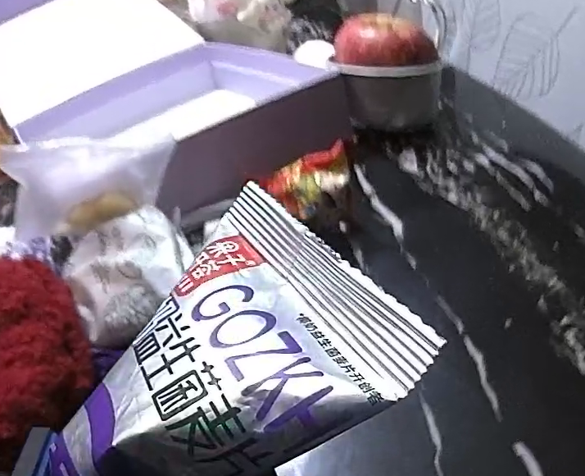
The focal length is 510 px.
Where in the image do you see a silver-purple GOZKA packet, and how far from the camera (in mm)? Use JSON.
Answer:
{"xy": [235, 369], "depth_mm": 79}

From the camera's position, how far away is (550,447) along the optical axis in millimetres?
168

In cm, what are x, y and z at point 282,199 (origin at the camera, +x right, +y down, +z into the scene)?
(-0.5, -2.0, 26.1)

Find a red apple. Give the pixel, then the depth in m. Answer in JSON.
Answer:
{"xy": [386, 38], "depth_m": 0.339}

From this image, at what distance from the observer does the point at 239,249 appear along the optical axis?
10.5cm

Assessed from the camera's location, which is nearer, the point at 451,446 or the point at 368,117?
the point at 451,446

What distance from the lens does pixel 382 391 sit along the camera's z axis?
0.235ft

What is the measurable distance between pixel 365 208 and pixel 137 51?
0.33 m

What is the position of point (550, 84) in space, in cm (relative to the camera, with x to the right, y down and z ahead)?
(30.2, -17.6, 50.1)

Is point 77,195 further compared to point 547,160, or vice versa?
point 547,160

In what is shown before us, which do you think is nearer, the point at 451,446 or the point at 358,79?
the point at 451,446

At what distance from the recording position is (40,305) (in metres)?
0.20

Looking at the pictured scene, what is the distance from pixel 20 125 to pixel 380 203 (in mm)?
346

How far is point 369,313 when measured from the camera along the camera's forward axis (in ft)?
0.27

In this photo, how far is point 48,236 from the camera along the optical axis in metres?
0.26

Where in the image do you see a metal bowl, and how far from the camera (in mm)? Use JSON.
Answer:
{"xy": [393, 98], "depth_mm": 353}

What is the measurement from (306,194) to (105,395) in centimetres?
19.0

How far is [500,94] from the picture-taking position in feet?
1.42

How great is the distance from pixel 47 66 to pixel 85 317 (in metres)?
0.37

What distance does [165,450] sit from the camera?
0.245 feet
